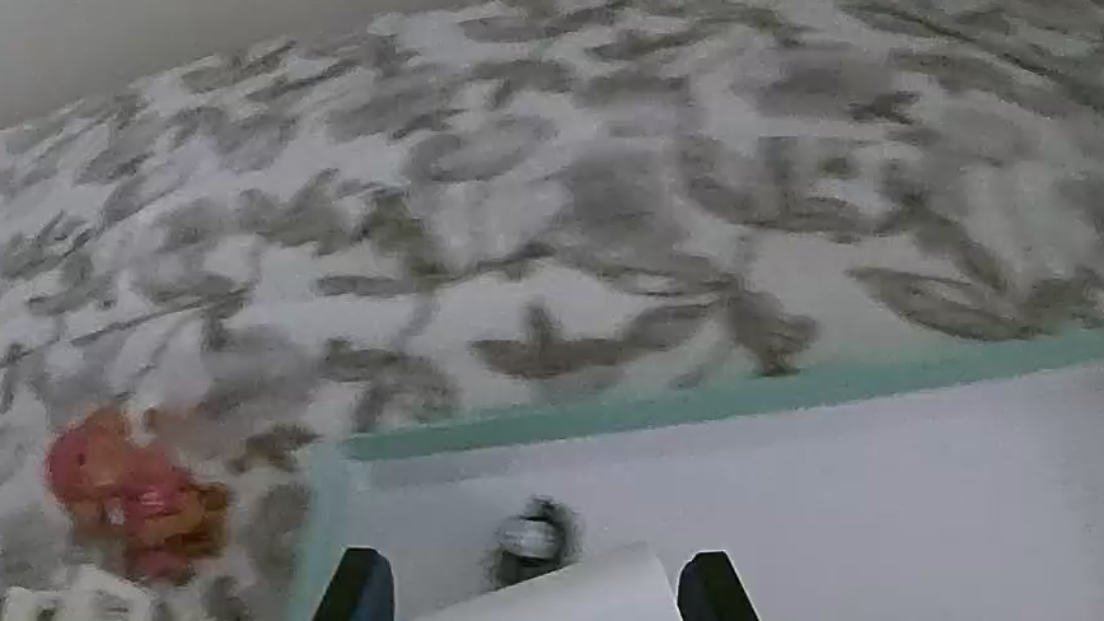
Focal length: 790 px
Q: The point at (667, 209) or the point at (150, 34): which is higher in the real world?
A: The point at (150, 34).
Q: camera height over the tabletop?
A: 21.3 centimeters.
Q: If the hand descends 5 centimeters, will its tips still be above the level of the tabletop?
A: Yes.
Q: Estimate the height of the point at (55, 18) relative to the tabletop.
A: 6.6 centimeters.
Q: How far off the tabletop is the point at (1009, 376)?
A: 1.8 centimeters.
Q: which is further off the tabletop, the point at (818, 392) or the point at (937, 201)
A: The point at (818, 392).
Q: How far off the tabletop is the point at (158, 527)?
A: 1.8 centimeters.
